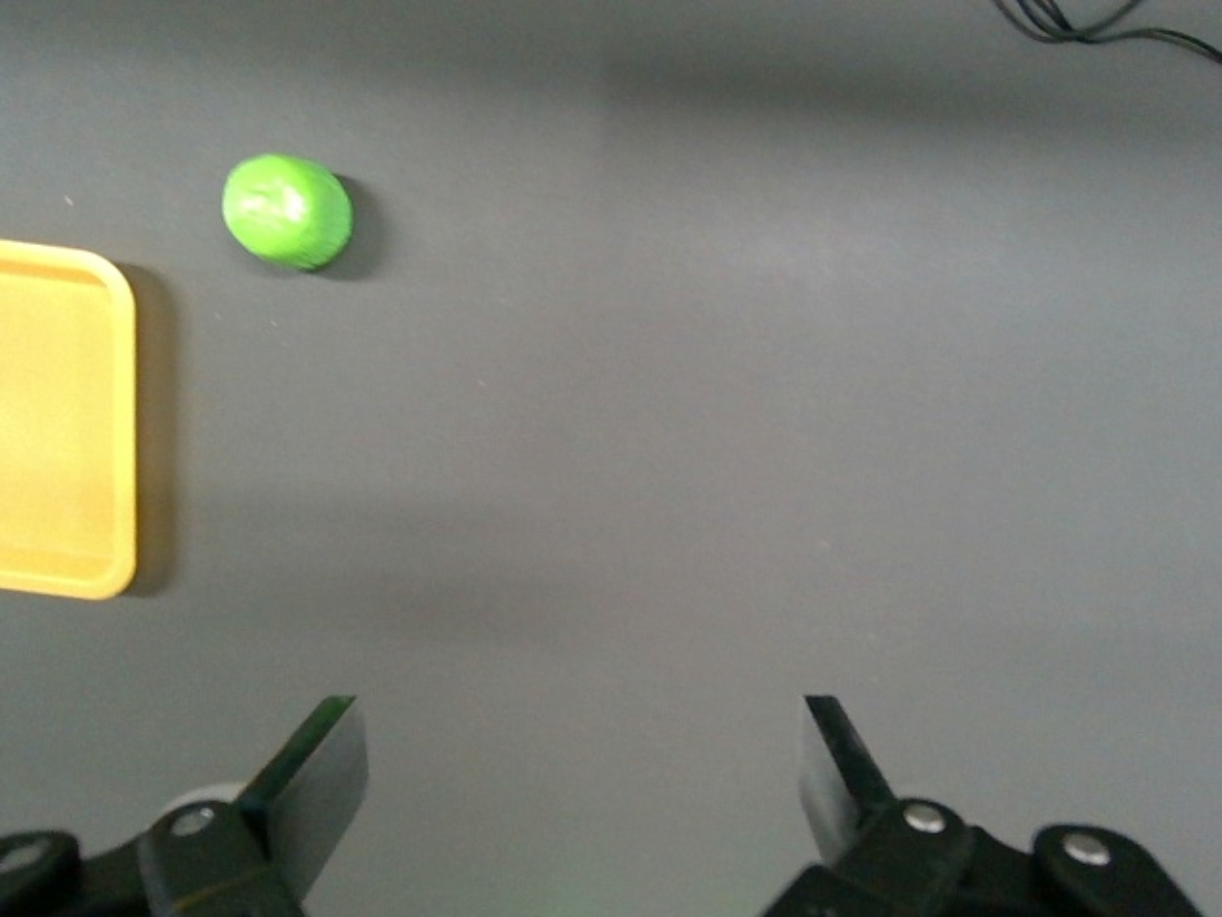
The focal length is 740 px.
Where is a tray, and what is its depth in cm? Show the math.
Location: (65, 300)
Endpoints: (67, 249), (67, 595)
Apparent size = 595 - 249 = 346 px
Physical size ≈ 26.6 cm
Depth = focal length * physical size / apparent size = 740 * 26.6 / 346 = 56.9 cm
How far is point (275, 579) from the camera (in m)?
0.596
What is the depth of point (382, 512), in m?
0.584
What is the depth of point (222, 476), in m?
0.582
